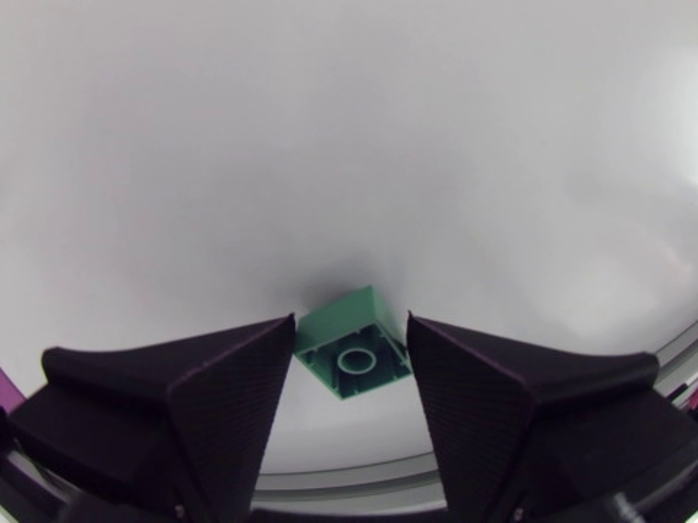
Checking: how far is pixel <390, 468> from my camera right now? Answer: 18.8 cm.
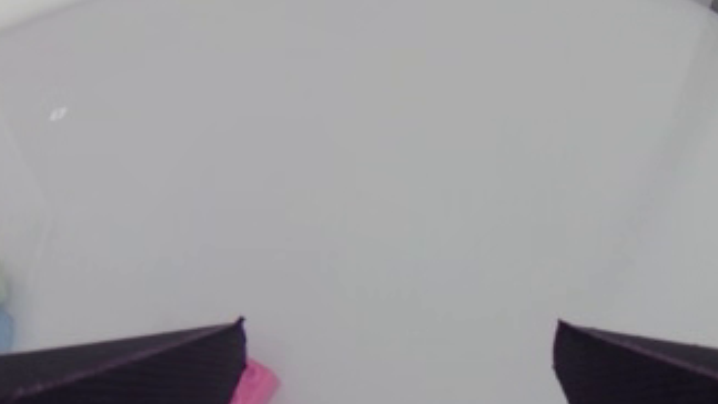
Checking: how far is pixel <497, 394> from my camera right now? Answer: 23.4 cm.
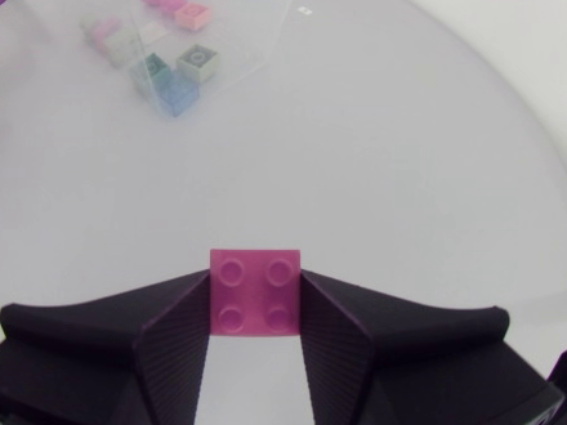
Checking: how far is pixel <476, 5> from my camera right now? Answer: 35.6 cm.
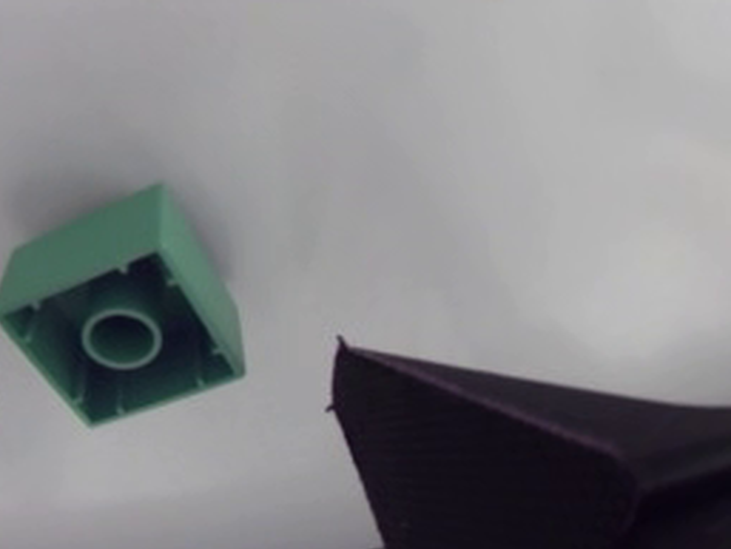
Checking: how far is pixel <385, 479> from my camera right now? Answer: 9.5 cm.
